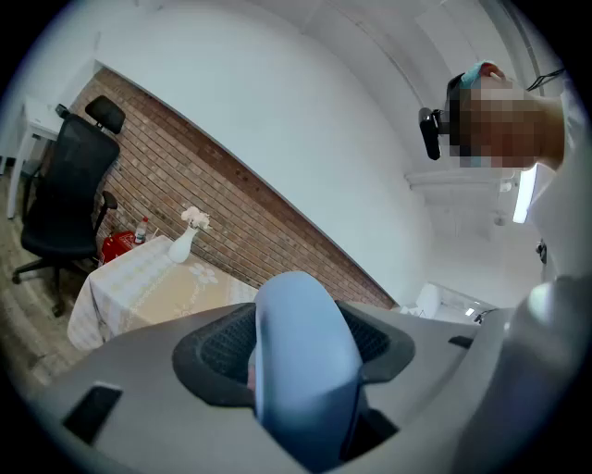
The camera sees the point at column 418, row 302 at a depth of 222.9 cm.
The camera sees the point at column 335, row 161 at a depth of 113.9 cm.
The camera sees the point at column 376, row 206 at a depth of 141.3 cm.
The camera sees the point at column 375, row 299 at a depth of 202.0 cm.
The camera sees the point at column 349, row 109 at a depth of 111.0 cm.
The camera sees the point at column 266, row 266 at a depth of 122.9 cm.
